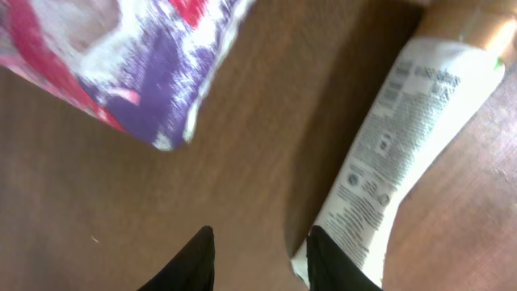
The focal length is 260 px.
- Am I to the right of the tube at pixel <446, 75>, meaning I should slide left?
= No
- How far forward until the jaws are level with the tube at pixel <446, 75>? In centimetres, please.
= 5
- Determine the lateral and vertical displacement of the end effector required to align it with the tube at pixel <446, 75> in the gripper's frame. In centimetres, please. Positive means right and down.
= [9, -5]
